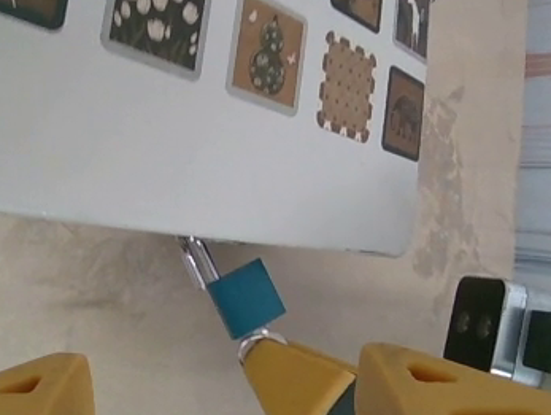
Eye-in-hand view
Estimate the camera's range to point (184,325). About 0.313m
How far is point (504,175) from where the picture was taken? About 0.640m
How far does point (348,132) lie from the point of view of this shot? About 0.262m
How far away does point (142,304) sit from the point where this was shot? About 0.290m
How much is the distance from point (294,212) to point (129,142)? About 0.082m
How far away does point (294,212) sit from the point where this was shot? About 0.237m
